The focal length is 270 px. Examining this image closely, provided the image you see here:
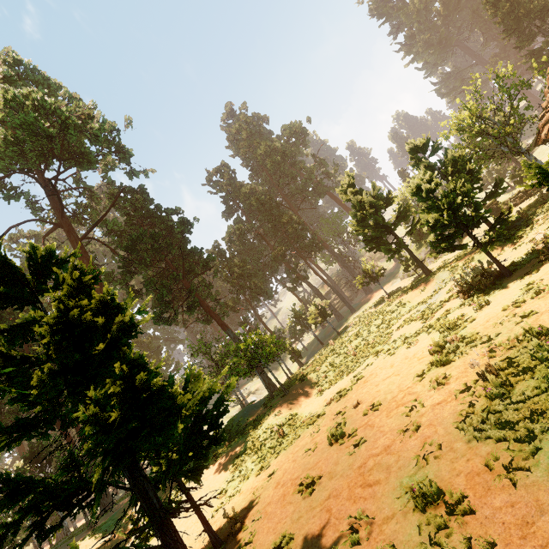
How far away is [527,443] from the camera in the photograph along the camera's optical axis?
4664 millimetres

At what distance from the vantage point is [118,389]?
3.39m

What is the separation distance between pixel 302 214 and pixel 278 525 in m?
63.4

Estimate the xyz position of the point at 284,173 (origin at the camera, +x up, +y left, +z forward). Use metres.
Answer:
(18.44, -1.80, 50.22)

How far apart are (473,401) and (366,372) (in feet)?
25.3

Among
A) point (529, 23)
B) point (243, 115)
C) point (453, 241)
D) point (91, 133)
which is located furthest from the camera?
point (243, 115)

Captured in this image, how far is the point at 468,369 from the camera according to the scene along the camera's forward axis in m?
7.94

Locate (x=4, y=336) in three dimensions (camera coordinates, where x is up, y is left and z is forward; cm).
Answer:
(-125, 542, 552)

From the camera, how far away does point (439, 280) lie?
63.4 ft

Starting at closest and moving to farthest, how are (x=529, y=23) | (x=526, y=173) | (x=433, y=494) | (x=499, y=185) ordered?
(x=526, y=173) < (x=433, y=494) < (x=499, y=185) < (x=529, y=23)

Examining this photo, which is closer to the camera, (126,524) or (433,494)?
(433,494)

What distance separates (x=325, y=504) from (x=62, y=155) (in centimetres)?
3526

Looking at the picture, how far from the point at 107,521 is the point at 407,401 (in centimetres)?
1818

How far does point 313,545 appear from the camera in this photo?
5996 millimetres

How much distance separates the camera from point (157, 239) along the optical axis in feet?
86.0

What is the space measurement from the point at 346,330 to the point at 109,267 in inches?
2321

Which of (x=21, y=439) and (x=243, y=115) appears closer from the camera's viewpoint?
(x=21, y=439)

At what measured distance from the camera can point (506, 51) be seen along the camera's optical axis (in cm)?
5856

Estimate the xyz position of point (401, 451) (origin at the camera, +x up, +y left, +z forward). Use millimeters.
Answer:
(-4343, -3123, 6730)

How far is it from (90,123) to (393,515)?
34.3 meters

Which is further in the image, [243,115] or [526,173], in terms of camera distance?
[243,115]

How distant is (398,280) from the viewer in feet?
130

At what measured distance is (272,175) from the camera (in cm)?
5612
